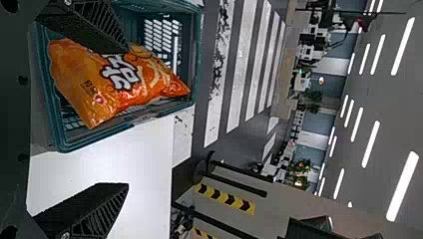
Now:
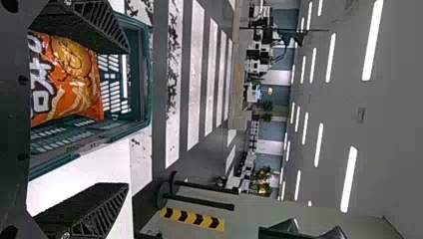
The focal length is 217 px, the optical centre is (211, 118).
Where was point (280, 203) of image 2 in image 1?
[316, 199]
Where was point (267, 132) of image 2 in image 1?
[312, 124]
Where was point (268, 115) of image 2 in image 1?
[316, 106]
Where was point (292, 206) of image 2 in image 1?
[329, 204]
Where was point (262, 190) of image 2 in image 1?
[299, 183]
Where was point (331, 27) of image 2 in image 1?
[410, 10]
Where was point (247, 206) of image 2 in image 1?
[281, 196]
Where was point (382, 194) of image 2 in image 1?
out of view
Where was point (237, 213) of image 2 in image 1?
[269, 200]
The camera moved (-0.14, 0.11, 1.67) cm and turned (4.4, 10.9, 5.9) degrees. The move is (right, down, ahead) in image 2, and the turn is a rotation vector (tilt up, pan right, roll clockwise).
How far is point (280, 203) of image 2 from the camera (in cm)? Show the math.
In image 1: (316, 199)
Lens distortion: small
With the camera's turn undone = (316, 199) rotated by (-4.4, -10.9, -5.9) degrees = (279, 203)
Shift in x = 279 − 280 = -1 px, too small to triangulate
Depth ≈ 294.2 cm
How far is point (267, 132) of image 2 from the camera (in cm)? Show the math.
In image 1: (312, 124)
Lens distortion: small
With the camera's turn undone = (312, 124) rotated by (-4.4, -10.9, -5.9) degrees = (267, 132)
Shift in x = 267 − 267 = 0 px, too small to triangulate
Depth ≈ 1530.8 cm
